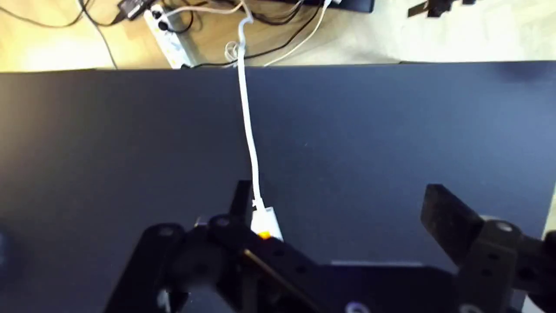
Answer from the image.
Operator: From the camera, how far is the spot at pixel (340, 41)?
(A) 1.2m
(B) 0.3m
(C) 0.6m
Robot: (A) 1.2m
Operator: Between the spot at pixel (384, 51) and the spot at pixel (526, 233), how far is it?
(A) 0.5m
(B) 1.4m
(C) 0.8m
Robot: (C) 0.8m
Operator: If I'm looking through this camera, how far away is the spot at pixel (118, 21)?
(A) 0.8m
(B) 2.1m
(C) 1.3m
Robot: (C) 1.3m
Operator: From the spot at pixel (315, 34), how far is the spot at pixel (287, 119)?
(A) 0.4m
(B) 1.7m
(C) 0.8m
Robot: (C) 0.8m
